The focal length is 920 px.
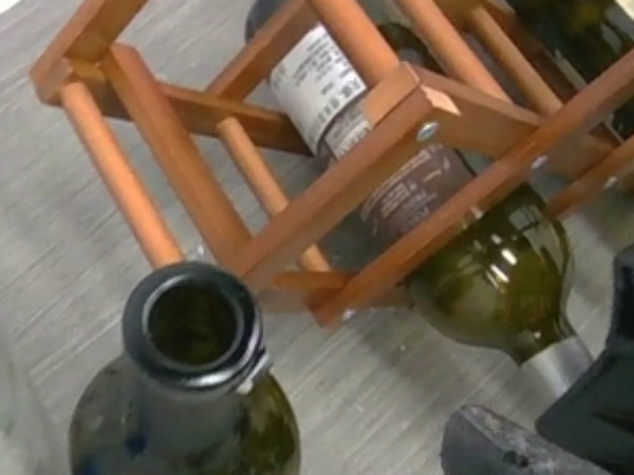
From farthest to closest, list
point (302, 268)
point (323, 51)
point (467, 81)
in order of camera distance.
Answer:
point (323, 51) > point (302, 268) > point (467, 81)

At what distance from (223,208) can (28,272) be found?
0.197 metres

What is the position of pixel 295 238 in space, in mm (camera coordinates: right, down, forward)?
(-8, 1, 307)

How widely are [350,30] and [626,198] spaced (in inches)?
12.75

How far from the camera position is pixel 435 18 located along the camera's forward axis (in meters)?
0.393

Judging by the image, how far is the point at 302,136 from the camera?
505 mm

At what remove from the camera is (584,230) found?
55.5 cm

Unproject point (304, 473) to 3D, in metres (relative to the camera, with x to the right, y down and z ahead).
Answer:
(-0.008, 0.122, 0.468)

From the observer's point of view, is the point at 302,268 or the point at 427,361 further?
the point at 427,361

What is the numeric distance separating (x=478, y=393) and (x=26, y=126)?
0.991 ft

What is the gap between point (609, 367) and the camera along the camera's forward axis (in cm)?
35.3

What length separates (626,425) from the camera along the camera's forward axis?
14.10 inches

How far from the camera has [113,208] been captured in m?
0.521

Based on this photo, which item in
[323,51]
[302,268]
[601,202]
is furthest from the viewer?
[601,202]

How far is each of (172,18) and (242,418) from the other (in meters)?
0.392

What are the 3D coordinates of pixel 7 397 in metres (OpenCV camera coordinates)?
(-0.110, 0.057, 0.311)

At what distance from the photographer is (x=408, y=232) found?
1.292 feet

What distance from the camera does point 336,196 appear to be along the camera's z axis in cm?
29.6

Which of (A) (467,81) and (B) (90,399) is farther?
(A) (467,81)

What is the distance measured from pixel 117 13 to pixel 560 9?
0.257 metres

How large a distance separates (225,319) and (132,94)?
19.5cm

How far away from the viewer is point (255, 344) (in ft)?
0.624

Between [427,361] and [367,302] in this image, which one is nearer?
[367,302]
